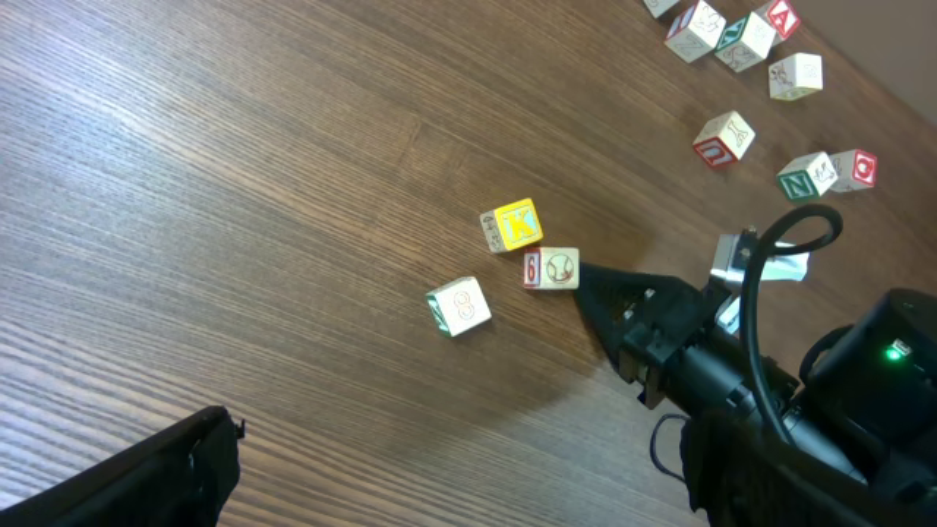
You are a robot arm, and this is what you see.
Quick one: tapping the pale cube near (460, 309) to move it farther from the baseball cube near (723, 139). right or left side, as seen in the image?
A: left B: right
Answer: B
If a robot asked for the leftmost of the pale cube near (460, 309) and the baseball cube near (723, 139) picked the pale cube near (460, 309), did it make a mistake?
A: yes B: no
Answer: B
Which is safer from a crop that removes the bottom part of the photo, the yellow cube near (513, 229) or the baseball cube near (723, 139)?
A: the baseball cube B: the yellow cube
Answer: A
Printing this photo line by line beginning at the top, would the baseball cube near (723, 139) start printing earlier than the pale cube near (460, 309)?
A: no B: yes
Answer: B
